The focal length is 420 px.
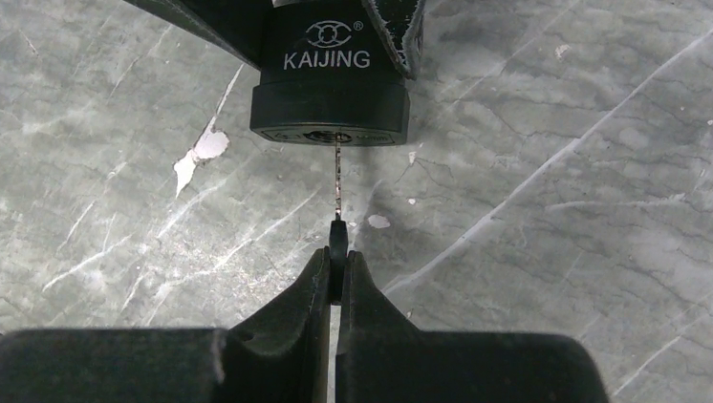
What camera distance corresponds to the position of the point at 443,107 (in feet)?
0.534

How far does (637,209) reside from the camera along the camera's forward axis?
14.9 centimetres

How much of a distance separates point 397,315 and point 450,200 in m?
0.083

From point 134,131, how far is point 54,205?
0.175 ft

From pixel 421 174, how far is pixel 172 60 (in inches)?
4.76

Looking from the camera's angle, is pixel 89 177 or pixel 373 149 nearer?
pixel 373 149

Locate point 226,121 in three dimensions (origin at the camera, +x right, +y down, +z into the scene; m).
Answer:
(-0.056, -0.034, 0.179)

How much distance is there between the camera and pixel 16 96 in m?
0.198

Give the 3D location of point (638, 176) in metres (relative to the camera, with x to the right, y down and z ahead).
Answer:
(0.103, -0.009, 0.150)

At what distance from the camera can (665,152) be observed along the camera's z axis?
0.148m

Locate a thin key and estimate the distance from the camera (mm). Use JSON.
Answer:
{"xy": [337, 186], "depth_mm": 159}

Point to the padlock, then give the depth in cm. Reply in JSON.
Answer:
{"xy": [331, 81], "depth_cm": 14.1}

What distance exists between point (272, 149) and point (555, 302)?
0.126 m

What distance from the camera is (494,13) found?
161 millimetres

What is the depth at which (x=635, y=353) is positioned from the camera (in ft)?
0.482

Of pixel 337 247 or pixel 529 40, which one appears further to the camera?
pixel 529 40

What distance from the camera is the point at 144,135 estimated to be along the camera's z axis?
0.185 m

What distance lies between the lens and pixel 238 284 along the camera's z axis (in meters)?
0.174

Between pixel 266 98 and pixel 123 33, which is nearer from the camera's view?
pixel 266 98
